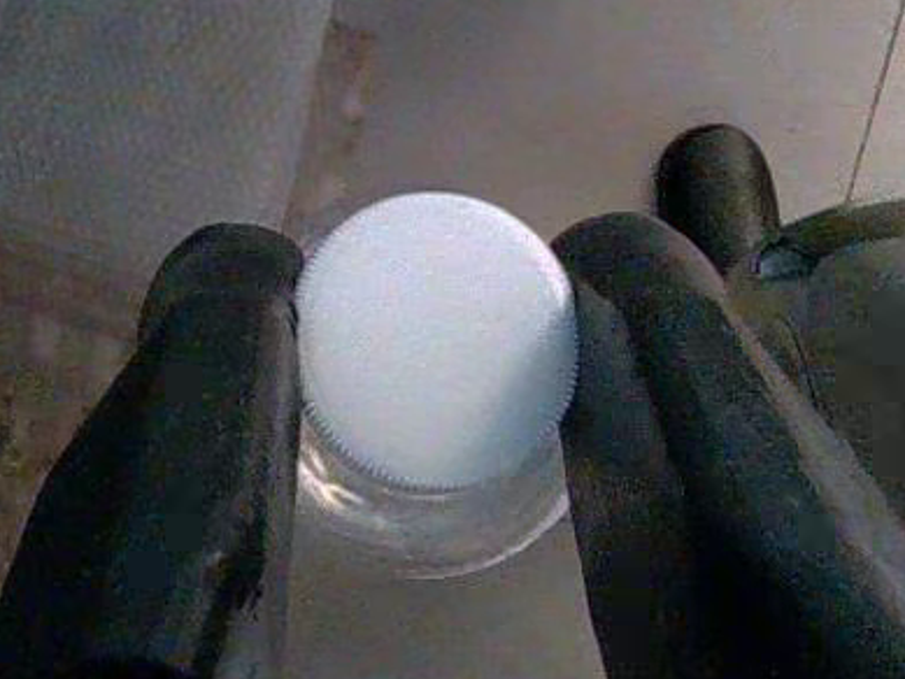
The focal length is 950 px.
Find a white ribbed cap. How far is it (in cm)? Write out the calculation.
Position in the image: (436, 303)
Edge pixels: (437, 194), (437, 487)
Apparent span = 487 − 194 = 293 px
Physical span ≈ 2.6 cm
Distance from the camera = focal length × physical span / apparent span = 950 × 2.6 / 293 = 8.4 cm
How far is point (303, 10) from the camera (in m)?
0.615
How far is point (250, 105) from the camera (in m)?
0.631
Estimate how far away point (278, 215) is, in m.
0.640
